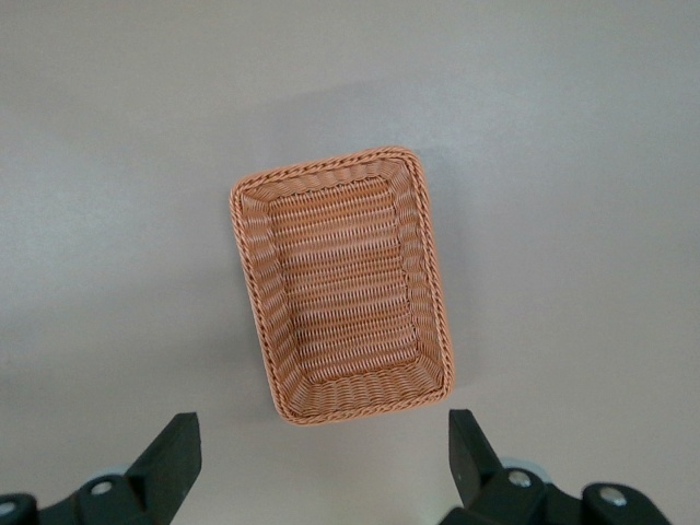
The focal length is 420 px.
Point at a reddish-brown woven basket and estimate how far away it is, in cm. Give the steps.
Position in the image: (334, 232)
Edge pixels: (320, 161), (371, 413)
Apparent size = sqrt((371 - 320)**2 + (413 - 161)**2) = 257 px
Physical size ~ 33.4 cm
Depth = focal length * physical size / apparent size = 420 * 33.4 / 257 = 54.6 cm
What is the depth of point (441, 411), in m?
0.630
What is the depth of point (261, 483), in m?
0.654
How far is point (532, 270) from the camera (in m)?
0.595
